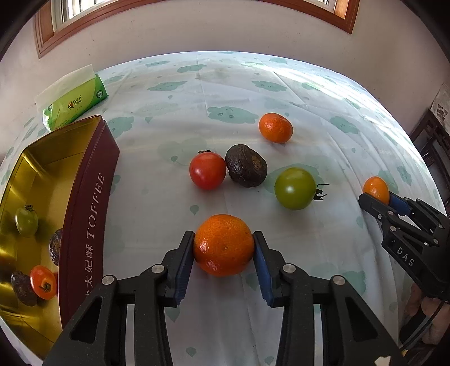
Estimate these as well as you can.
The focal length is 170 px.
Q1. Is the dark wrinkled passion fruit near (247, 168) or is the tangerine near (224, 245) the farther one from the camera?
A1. dark wrinkled passion fruit

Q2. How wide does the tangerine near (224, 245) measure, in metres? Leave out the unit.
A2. 0.037

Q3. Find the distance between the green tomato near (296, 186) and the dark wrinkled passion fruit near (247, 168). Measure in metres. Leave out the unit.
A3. 0.040

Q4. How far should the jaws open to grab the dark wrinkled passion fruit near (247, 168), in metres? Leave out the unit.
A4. 0.038

